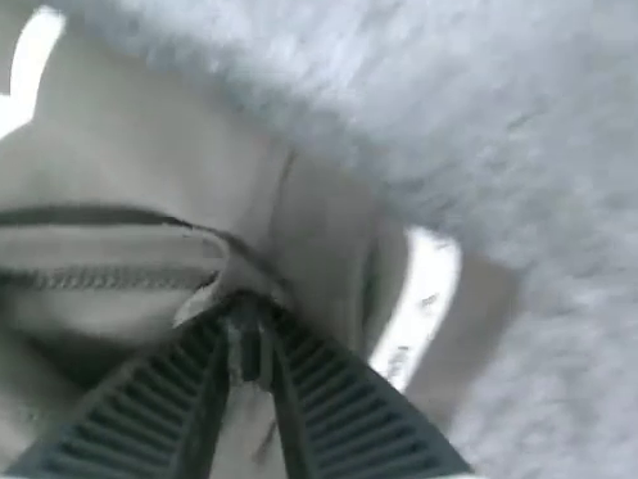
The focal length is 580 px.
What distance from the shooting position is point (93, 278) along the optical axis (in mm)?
121

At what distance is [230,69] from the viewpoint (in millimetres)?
118

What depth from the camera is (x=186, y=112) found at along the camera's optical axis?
112 millimetres

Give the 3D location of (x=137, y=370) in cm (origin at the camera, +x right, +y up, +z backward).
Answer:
(-3.2, -2.3, -10.2)

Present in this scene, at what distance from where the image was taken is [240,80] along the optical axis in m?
0.119

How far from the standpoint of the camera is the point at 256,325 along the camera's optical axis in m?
0.120

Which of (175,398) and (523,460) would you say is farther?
(523,460)

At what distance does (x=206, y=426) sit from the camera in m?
0.100

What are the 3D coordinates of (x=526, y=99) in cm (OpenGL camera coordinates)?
(4.4, 3.0, -12.4)

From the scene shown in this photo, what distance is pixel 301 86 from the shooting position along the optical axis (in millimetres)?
121

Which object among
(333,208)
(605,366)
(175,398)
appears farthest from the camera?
(605,366)

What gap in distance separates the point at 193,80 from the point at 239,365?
60 millimetres

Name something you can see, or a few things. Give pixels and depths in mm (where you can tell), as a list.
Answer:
- olive shirt (107, 281): 121 mm
- white label (420, 301)

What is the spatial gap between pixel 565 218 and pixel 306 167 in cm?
6.3

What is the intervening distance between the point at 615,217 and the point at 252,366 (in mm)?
89

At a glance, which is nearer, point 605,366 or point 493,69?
point 493,69

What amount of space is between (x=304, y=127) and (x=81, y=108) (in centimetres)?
4.5

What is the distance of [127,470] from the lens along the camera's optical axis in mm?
82
